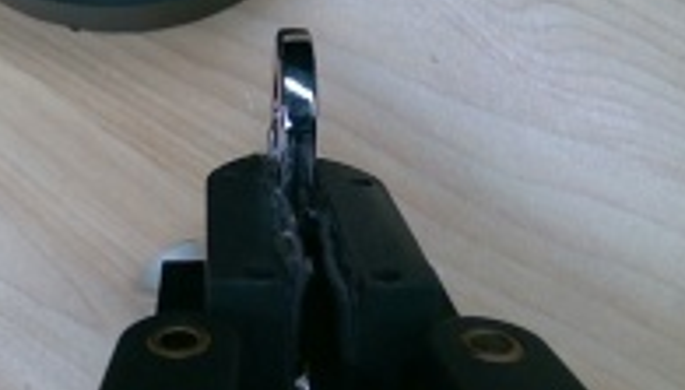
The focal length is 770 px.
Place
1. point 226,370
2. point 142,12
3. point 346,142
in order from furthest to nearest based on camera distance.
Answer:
1. point 346,142
2. point 142,12
3. point 226,370

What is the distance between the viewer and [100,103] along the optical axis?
224mm

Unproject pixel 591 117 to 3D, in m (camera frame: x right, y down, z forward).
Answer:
(0.074, -0.023, 0.245)

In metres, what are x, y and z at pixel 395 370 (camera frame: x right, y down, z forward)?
(0.005, 0.018, 0.080)

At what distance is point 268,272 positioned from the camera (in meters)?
0.083

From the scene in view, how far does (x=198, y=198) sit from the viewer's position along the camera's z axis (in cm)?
22.8

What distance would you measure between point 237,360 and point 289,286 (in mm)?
14

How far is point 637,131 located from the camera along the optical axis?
24.6cm

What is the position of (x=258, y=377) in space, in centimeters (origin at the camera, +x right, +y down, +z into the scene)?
(-0.9, 1.9, 8.0)

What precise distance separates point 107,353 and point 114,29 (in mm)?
97

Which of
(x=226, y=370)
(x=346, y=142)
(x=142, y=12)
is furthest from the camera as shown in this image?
(x=346, y=142)

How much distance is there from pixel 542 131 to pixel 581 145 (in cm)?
1.2

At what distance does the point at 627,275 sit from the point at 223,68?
0.137m

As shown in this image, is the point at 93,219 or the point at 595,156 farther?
the point at 595,156

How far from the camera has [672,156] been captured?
0.247 meters

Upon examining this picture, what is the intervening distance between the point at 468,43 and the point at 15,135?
141mm

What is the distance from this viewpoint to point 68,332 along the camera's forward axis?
0.721 feet

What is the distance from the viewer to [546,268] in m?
0.241

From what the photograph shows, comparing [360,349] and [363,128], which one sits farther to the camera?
[363,128]

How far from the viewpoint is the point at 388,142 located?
9.28 inches

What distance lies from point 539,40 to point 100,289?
0.502 ft

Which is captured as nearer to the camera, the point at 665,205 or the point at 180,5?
the point at 180,5

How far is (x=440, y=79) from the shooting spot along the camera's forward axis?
0.783 ft
